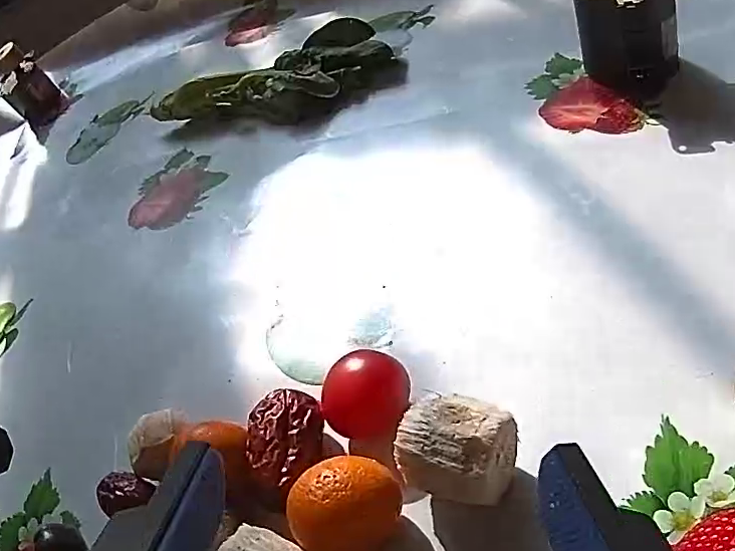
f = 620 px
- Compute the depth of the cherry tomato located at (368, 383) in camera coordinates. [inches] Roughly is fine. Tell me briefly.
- 8 in, roughly.
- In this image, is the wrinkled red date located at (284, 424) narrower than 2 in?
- yep
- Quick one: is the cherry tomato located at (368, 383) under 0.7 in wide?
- nope
